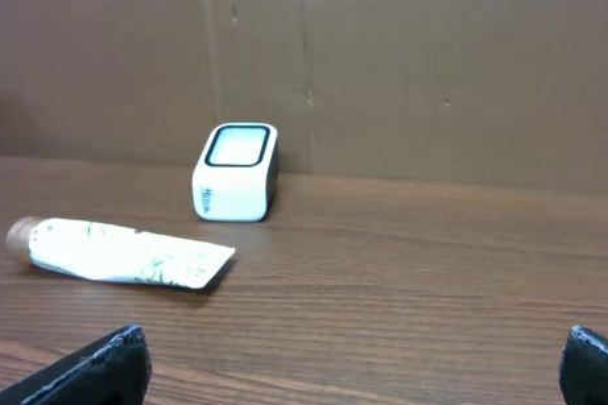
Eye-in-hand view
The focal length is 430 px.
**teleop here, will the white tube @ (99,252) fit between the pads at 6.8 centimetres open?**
Yes.

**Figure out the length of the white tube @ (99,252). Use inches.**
8.4 inches.

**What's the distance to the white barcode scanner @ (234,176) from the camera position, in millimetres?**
507 millimetres.

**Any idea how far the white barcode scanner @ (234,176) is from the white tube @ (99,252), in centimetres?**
16.4 centimetres.

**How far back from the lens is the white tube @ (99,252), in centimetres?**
40.2 centimetres.

